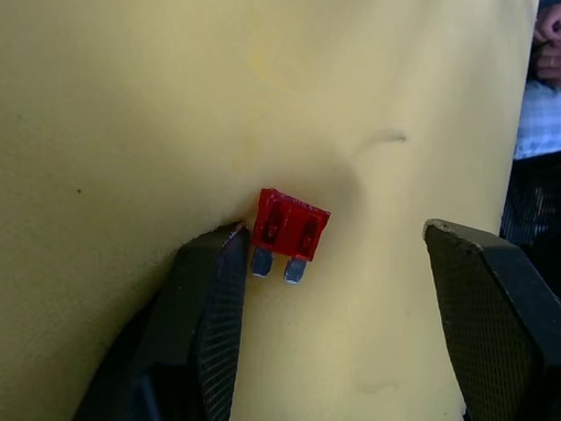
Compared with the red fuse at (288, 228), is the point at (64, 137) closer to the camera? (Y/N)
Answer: Y.
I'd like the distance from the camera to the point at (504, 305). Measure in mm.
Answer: 63
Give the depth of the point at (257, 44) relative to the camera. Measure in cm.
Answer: 9.6
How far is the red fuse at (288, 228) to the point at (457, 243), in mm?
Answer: 36
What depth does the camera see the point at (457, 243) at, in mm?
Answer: 79
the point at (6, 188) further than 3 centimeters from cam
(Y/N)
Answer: Y.
